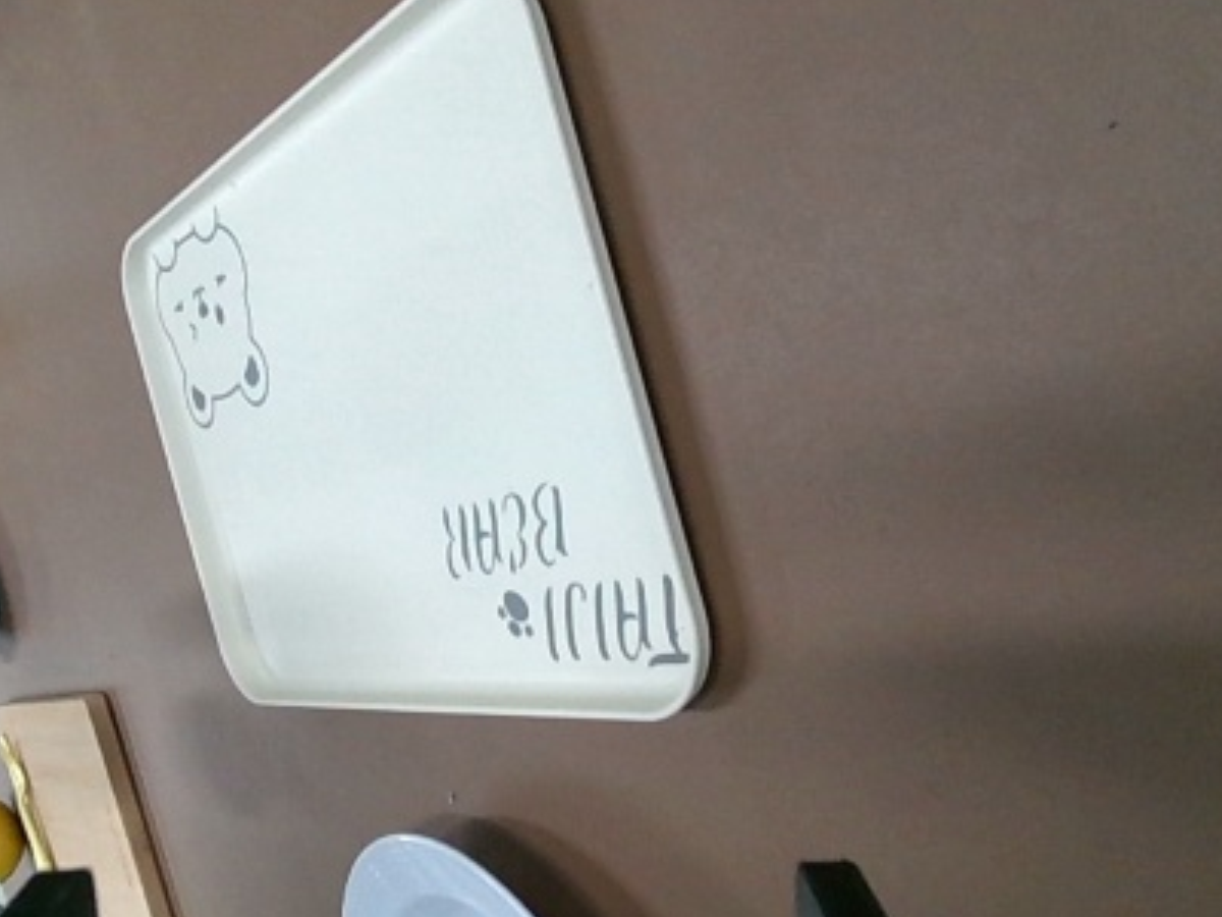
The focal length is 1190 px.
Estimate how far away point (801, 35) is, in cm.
31.3
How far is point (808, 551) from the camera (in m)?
0.349
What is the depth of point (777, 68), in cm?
32.1
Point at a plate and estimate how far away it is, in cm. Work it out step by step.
Pixel: (383, 340)
Edges: (312, 81), (482, 709)
Apparent span = √((482 - 312)² + (709 - 81)²) = 651 px
True span ≈ 26.6 cm
Depth = focal length × true span / apparent span = 1190 × 26.6 / 651 = 48.6 cm
